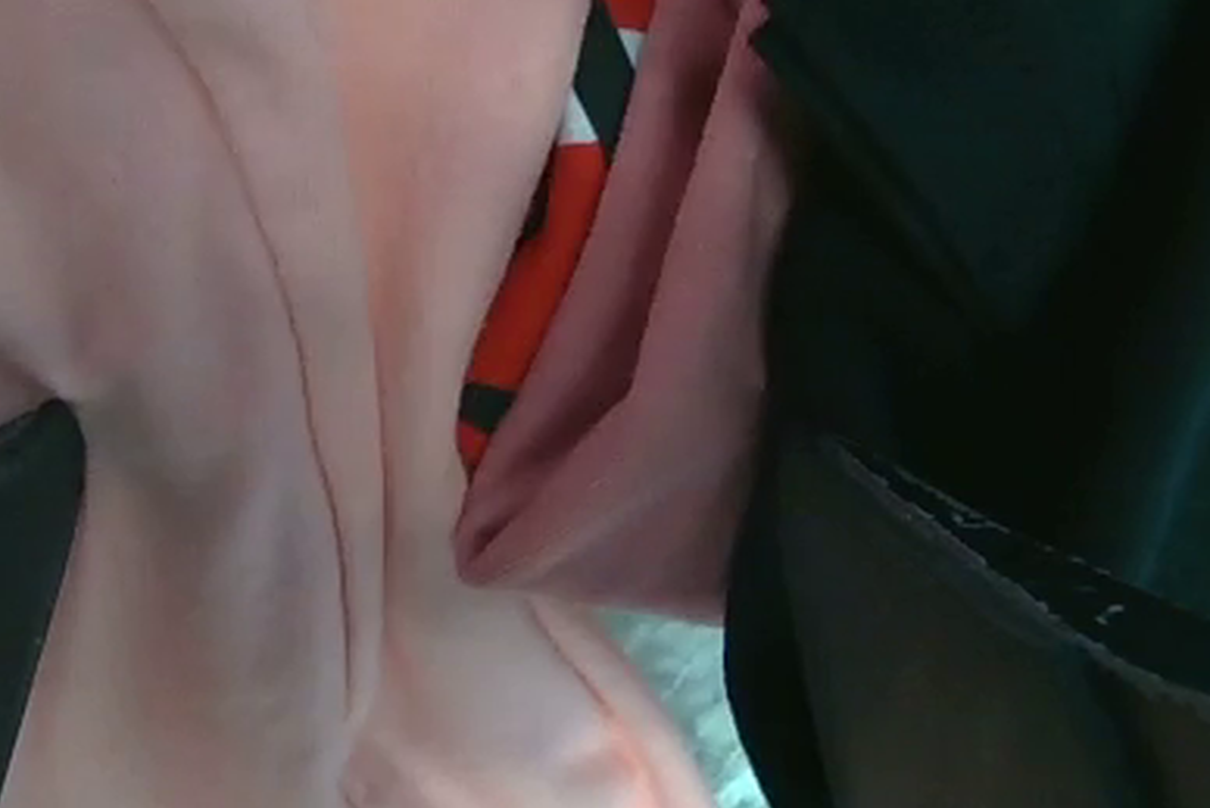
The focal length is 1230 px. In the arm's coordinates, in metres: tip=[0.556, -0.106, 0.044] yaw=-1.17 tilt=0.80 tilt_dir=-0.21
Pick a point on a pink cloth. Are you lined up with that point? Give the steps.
Pink cloth: at (615, 469)
Where the gripper would land if lowered straight down: (395, 425)
Offset right in the image ~ 0.016 m
Offset up in the image ~ 0.000 m
Image right, in the arm's axes = (cos(yaw), sin(yaw)) = (cos(-1.17), sin(-1.17)) = (0.390, -0.921)
Image up, in the arm's axes = (-sin(yaw), cos(yaw)) = (0.921, 0.390)
Move = offset right * image right + offset up * image up = 0.016 * (0.390, -0.921) + 0.000 * (0.921, 0.390) = (0.006, -0.015) m
Goal = tip + move = (0.556, -0.106) + (0.006, -0.015) = (0.562, -0.121) m
Length of the move = sqrt(0.006**2 + (-0.015)**2) = 0.016 m
Lined up (within 0.02 m)? 0.016 < 0.02, so yes
